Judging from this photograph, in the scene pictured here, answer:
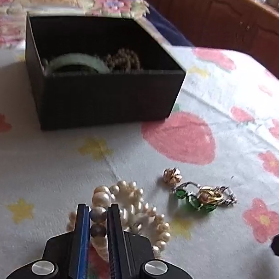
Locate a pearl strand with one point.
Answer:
(136,212)

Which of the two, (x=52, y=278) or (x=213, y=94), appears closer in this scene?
(x=52, y=278)

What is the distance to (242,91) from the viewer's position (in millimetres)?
379

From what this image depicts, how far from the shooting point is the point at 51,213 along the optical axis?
0.180m

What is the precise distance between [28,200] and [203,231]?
12.9 cm

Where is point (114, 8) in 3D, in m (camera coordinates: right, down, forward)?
(-0.105, -0.644, 1.283)

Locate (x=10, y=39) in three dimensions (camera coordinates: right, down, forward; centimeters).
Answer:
(-44.5, -36.1, 88.3)

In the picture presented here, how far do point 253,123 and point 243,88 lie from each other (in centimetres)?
8.0

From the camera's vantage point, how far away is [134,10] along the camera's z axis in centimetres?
129.5

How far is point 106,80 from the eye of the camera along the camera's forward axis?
0.217m

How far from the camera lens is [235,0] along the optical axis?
56.46 inches

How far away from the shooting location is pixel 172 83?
0.250 m

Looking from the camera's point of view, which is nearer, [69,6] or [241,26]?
[69,6]

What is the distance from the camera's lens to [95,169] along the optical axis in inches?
8.54

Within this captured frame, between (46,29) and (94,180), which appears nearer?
(94,180)

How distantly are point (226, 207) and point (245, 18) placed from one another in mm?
1483

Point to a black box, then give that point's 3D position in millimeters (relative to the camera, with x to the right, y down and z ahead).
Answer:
[104, 101], at (-29, -31, 232)

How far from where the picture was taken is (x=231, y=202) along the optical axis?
0.227 m

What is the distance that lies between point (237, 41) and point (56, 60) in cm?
148.2
